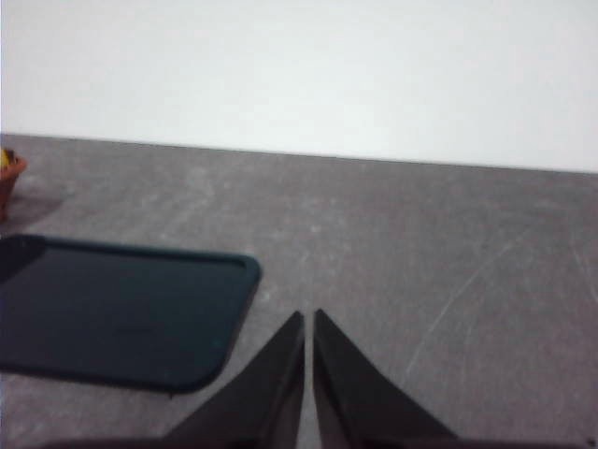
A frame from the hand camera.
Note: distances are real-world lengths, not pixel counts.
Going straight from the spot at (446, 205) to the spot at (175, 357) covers 0.39 m.
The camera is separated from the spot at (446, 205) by 0.55 m.
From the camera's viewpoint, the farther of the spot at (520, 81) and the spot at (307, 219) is the spot at (520, 81).
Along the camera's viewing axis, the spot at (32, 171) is 0.61 m out.
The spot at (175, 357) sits 0.29 m from the camera.
